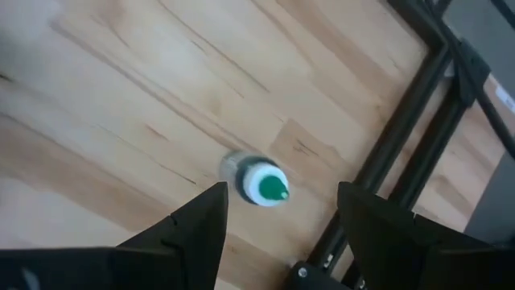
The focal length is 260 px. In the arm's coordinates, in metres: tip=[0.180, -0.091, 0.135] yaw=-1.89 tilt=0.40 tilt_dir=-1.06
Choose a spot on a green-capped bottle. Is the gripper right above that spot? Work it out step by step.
Green-capped bottle: at (264, 184)
Spot straight below the gripper: (226, 154)
Offset right in the picture ≈ 0.017 m
Offset up in the picture ≈ -0.016 m
Picture right, in the arm's axes = (cos(yaw), sin(yaw)) = (cos(-1.89), sin(-1.89)) = (-0.314, -0.949)
Picture up, in the arm's axes = (-sin(yaw), cos(yaw)) = (0.949, -0.314)
Move = offset right × picture right + offset up × picture up = 0.017 × (-0.314, -0.949) + (-0.016) × (0.949, -0.314) = (-0.021, -0.011) m
Target = tip + move = (0.180, -0.091) + (-0.021, -0.011) = (0.159, -0.102) m
Length of the move = √((-0.021)² + (-0.011)²) = 0.024 m
Lined up (within 0.02 m)? 0.024 ≥ 0.02, so no
